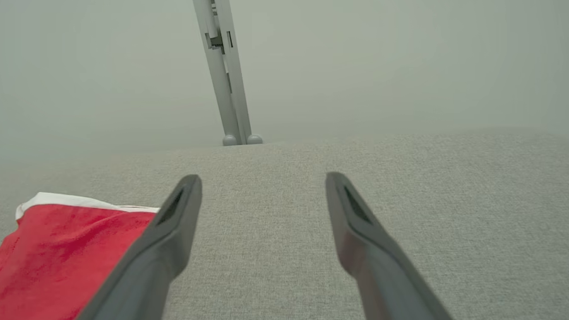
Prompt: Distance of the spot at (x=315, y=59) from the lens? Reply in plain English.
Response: The depth of the spot at (x=315, y=59) is 701mm.

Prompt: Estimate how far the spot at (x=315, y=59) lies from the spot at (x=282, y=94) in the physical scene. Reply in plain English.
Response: Between the spot at (x=282, y=94) and the spot at (x=315, y=59), the distance is 110mm.

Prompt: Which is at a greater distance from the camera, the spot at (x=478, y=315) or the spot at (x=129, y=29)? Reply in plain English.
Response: Between the spot at (x=129, y=29) and the spot at (x=478, y=315), the one that lies farther from the camera is the spot at (x=129, y=29).

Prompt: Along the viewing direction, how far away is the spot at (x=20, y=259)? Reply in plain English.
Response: Seen from the camera, the spot at (x=20, y=259) lies at a depth of 240mm.

